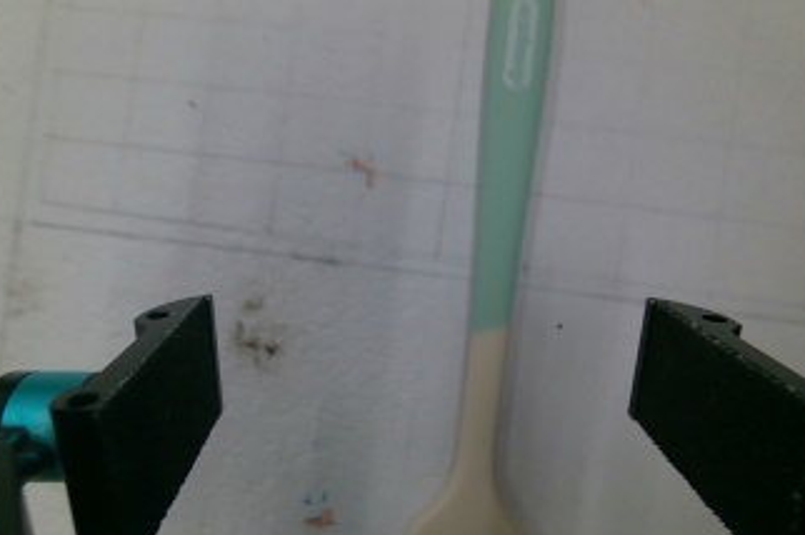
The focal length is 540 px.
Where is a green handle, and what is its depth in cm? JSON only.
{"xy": [513, 118], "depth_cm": 14.5}
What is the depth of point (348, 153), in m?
0.152
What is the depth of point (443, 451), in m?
0.148
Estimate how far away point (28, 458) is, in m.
0.067
